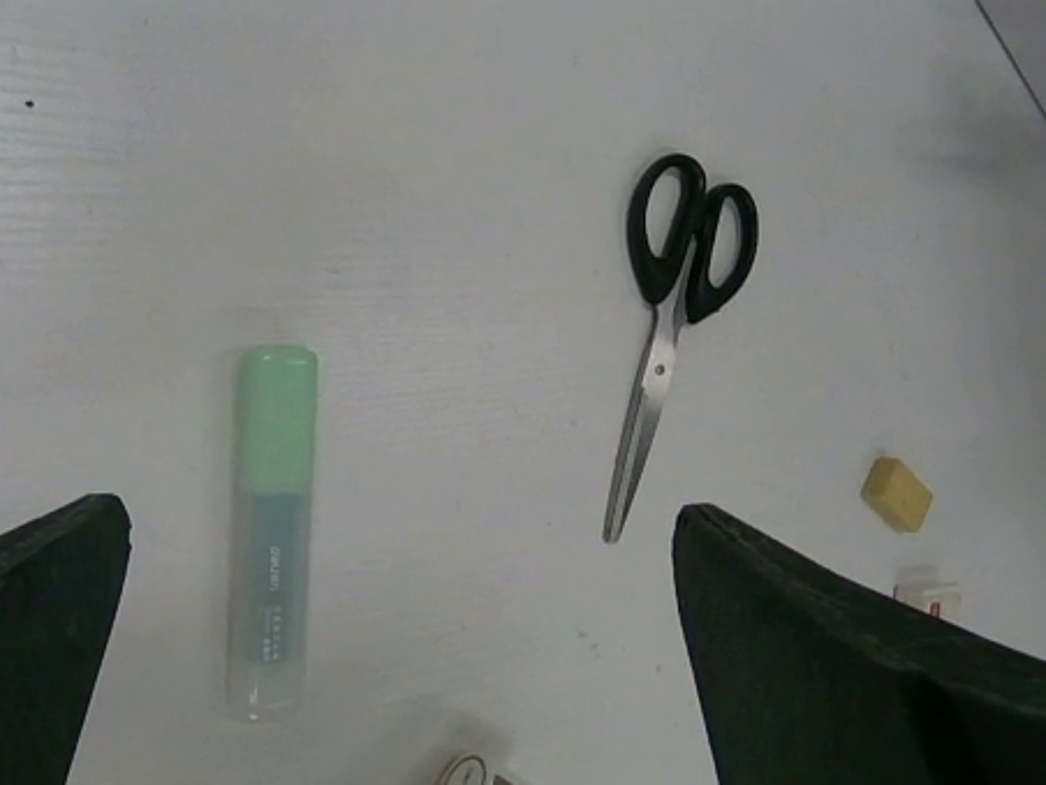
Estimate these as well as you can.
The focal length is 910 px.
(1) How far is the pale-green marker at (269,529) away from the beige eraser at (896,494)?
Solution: Estimated: 304 mm.
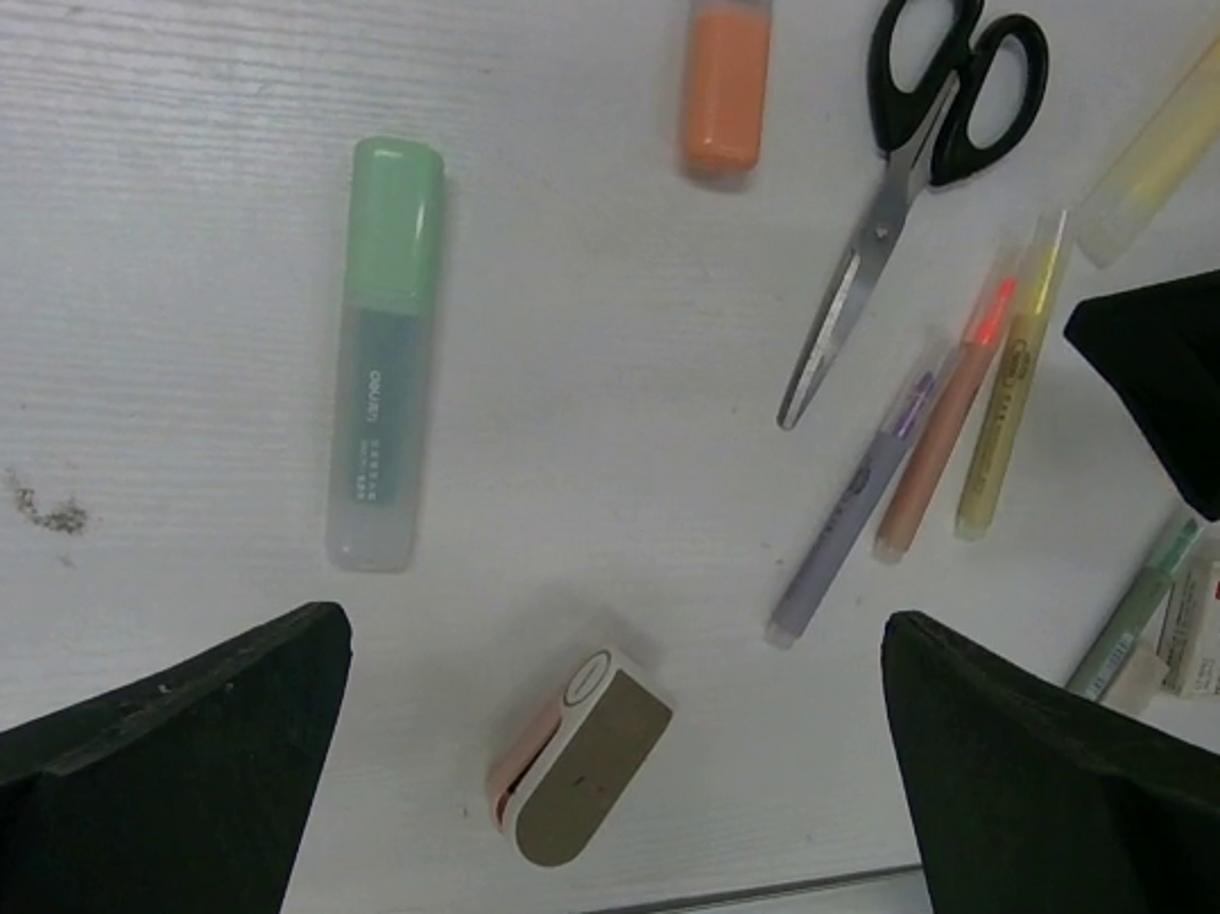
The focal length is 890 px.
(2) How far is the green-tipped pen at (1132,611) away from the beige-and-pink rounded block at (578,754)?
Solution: Estimated: 232 mm.
